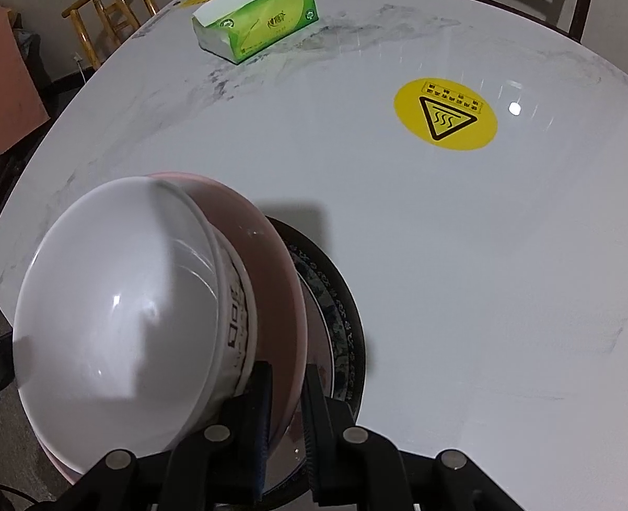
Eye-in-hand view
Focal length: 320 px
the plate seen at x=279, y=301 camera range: 12.2 centimeters.
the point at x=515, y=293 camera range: 19.2 centimeters.
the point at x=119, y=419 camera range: 11.8 centimeters.
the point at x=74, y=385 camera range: 11.3 centimeters.
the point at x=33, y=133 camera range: 139.0 centimeters.
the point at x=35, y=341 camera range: 10.5 centimeters.
